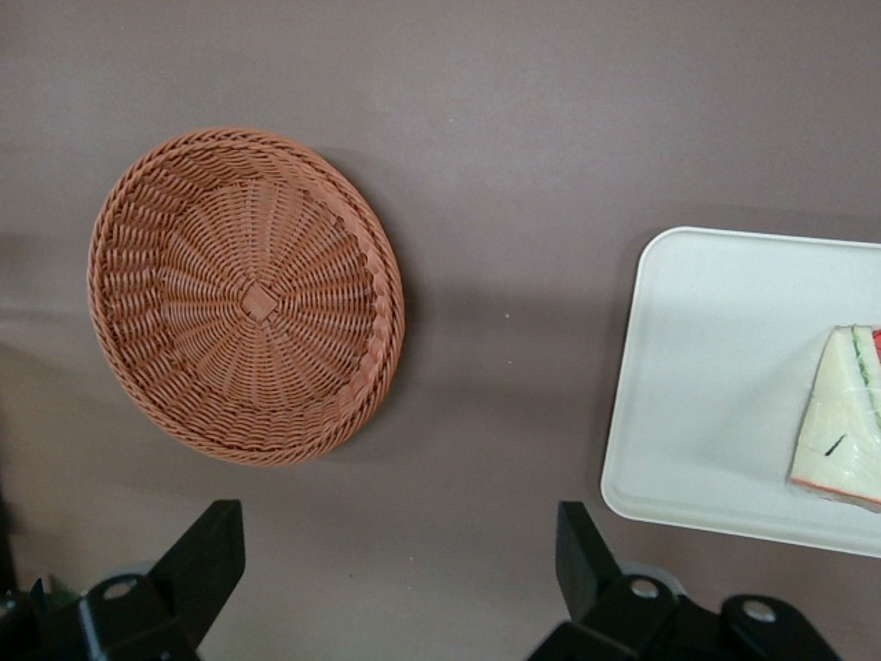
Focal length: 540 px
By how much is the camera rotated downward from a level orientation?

About 74°.

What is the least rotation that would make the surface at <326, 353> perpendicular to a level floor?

About 83°.

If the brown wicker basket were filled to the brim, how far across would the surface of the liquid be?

About 27.2 cm.

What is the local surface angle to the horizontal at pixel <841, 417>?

About 69°.

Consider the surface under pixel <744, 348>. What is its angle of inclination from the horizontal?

About 0°.

